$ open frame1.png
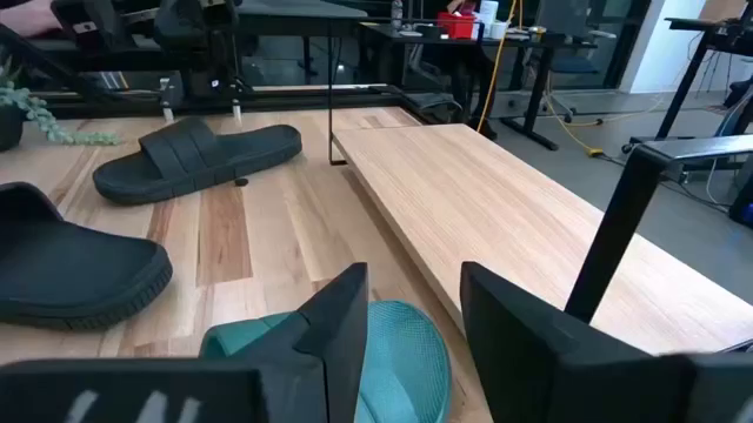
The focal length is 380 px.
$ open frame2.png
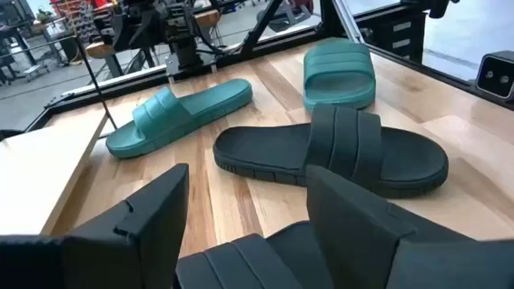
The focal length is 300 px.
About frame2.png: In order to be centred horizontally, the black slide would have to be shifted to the left.
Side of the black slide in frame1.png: left.
